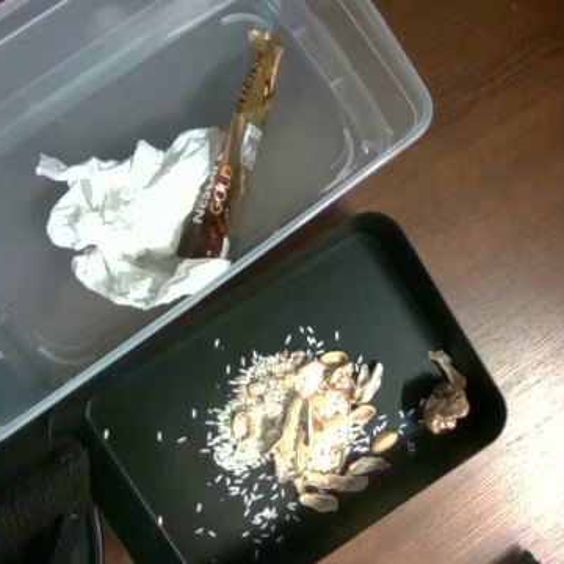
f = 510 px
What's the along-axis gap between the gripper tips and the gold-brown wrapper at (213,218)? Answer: 24.7cm
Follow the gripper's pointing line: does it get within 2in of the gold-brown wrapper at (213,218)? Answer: nope
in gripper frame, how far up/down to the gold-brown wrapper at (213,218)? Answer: 3.0cm down
